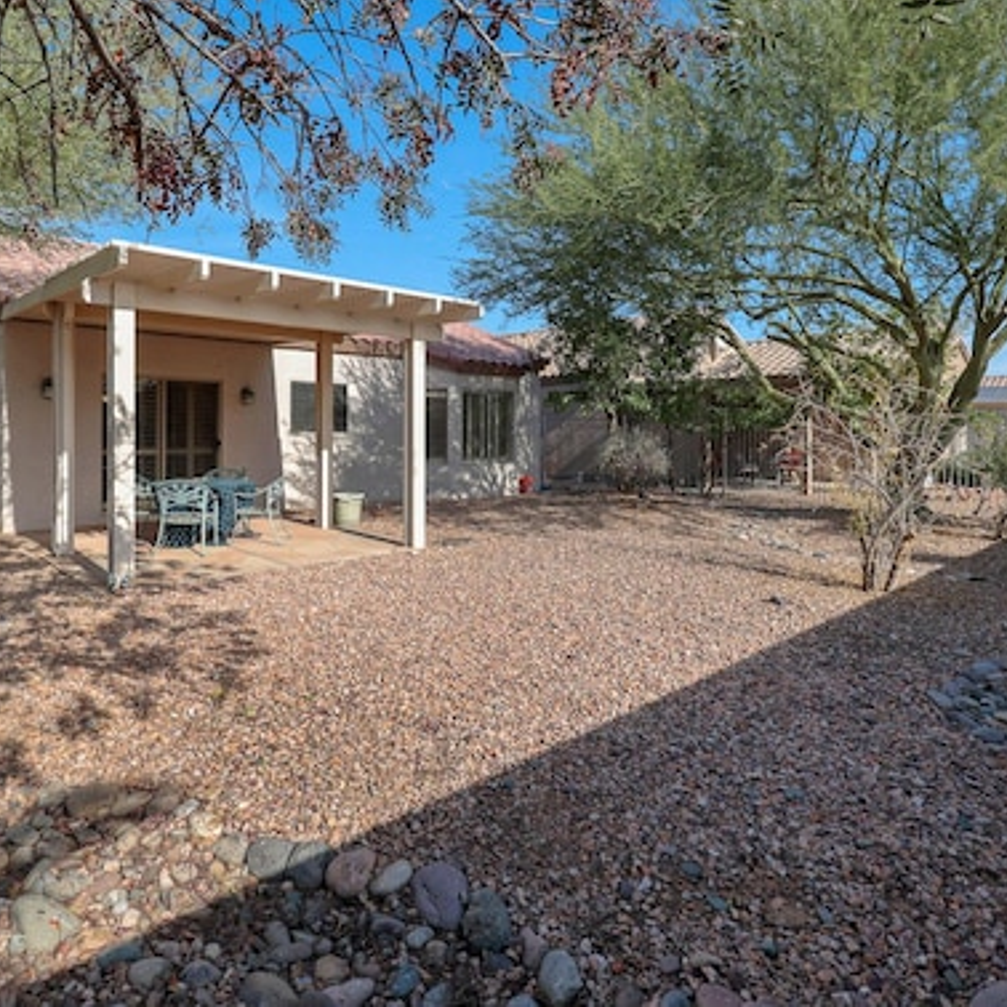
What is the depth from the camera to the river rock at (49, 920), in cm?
306.4
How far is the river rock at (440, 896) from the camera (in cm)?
315.3
